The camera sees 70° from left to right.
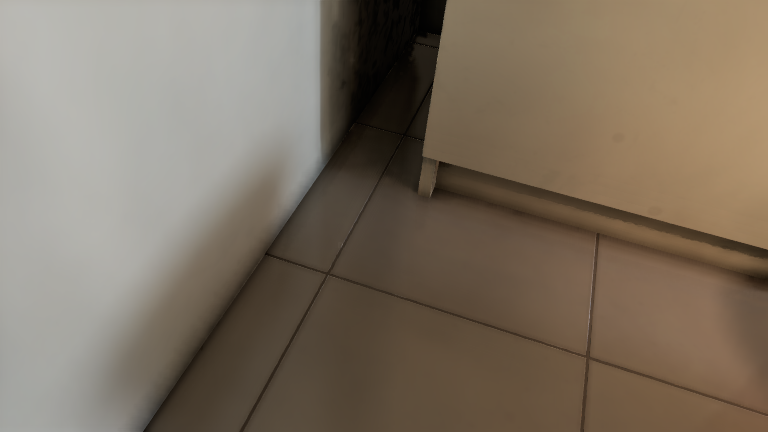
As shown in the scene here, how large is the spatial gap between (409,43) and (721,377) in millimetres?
774

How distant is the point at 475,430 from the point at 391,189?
13.75 inches

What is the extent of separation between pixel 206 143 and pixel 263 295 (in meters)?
0.216

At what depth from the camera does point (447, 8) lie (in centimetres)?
56.2

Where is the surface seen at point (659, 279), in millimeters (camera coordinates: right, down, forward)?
(342, 79, 687)

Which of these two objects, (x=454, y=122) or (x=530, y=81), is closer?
(x=530, y=81)

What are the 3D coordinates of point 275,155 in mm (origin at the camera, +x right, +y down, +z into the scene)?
(-120, -67, 614)

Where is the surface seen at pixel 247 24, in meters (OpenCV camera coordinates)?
(-0.118, -0.165, 0.477)

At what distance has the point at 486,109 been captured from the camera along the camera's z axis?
0.622 meters

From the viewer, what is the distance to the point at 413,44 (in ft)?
3.548

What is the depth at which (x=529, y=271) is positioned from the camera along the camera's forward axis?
67.9 centimetres

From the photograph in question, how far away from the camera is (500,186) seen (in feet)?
2.432

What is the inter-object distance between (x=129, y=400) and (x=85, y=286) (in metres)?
0.144

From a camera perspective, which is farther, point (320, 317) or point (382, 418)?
point (320, 317)

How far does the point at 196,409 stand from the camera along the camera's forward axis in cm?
52.2

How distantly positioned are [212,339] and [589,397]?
1.286 ft

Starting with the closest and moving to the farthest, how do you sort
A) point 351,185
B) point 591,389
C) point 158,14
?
1. point 158,14
2. point 591,389
3. point 351,185

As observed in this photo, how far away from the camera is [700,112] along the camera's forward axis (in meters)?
0.547

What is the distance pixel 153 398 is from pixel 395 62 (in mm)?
724

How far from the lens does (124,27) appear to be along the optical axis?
0.339 metres

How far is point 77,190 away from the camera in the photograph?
1.113ft

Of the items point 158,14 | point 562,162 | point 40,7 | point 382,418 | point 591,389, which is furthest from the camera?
point 562,162
